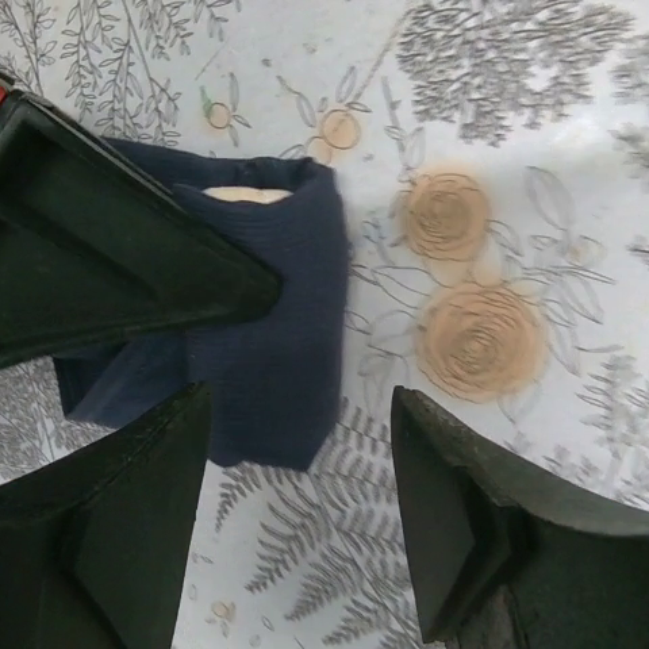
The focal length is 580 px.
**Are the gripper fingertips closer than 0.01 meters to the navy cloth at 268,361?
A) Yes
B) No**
B

